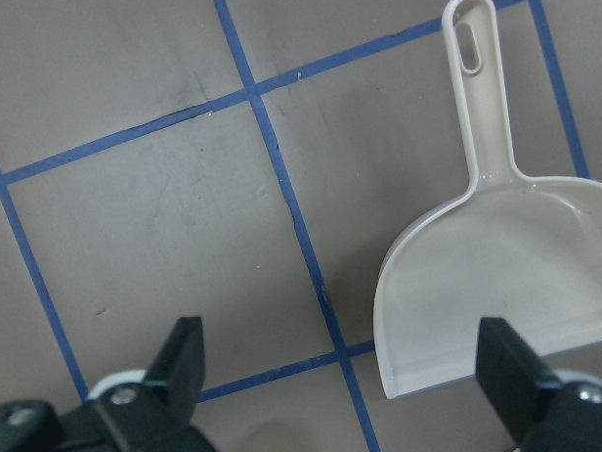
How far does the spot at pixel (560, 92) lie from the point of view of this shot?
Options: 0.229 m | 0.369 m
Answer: 0.369 m
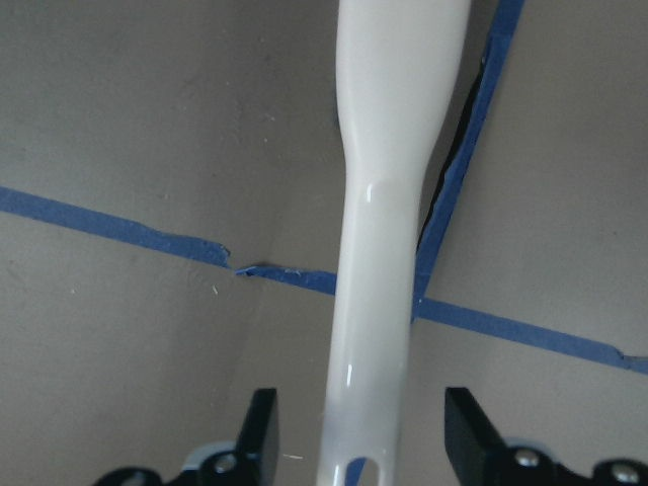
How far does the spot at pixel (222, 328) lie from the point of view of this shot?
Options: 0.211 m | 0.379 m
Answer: 0.211 m
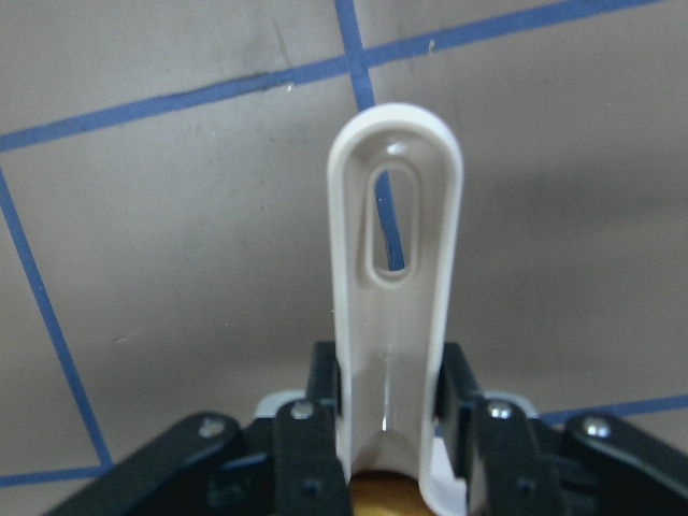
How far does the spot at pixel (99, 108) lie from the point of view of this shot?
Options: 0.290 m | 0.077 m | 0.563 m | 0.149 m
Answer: 0.290 m
